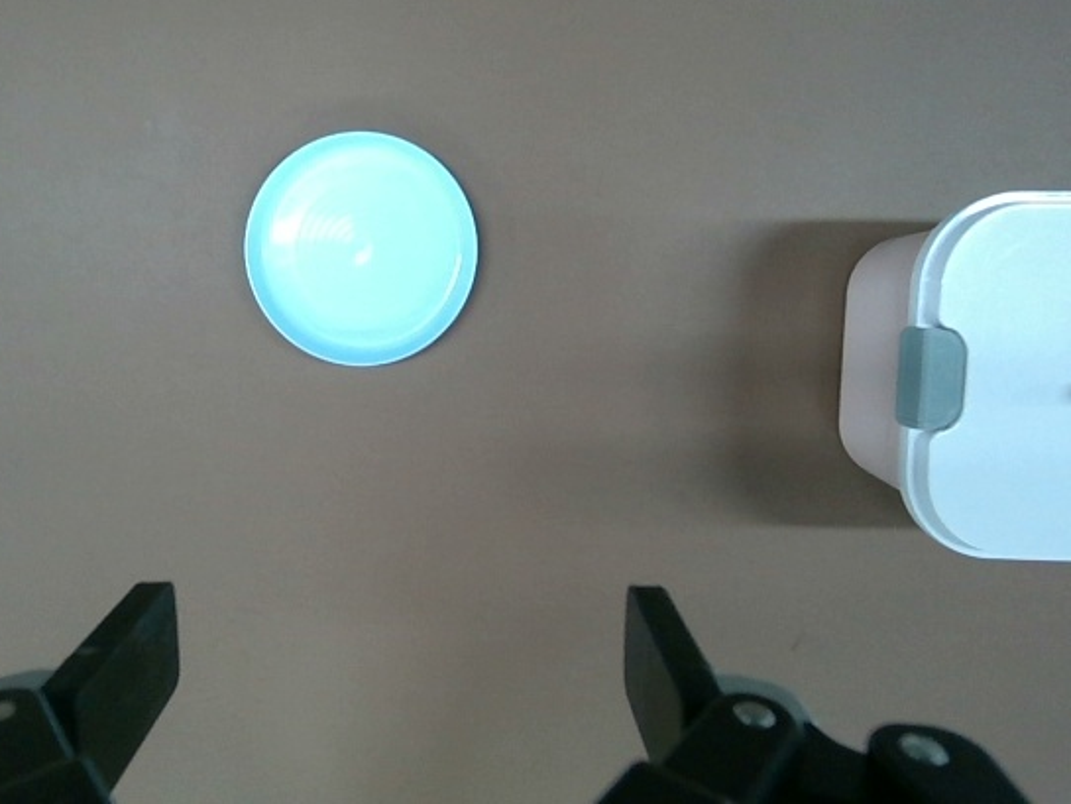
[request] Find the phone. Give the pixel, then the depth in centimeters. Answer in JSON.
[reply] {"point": null, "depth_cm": null}
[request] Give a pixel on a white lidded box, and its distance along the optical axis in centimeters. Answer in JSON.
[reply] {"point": [993, 382], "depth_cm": 48}
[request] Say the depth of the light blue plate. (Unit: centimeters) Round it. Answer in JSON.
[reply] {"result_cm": 62}
